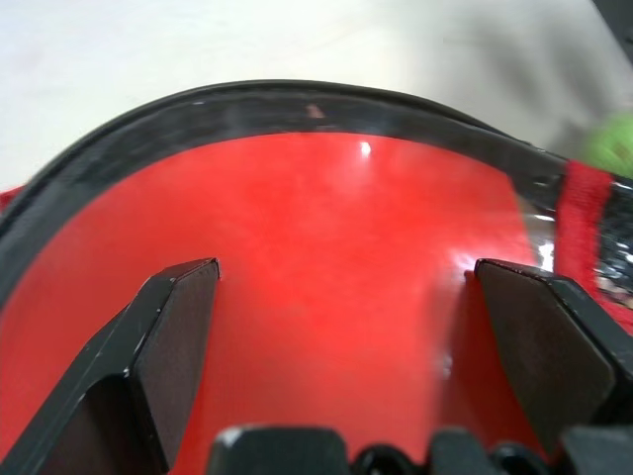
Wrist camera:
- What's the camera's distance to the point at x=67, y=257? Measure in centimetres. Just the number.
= 10
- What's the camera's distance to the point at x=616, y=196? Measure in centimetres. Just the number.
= 11
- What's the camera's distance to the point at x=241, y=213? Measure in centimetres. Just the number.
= 12
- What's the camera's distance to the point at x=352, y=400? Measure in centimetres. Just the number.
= 9
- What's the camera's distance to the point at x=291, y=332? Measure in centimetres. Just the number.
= 10
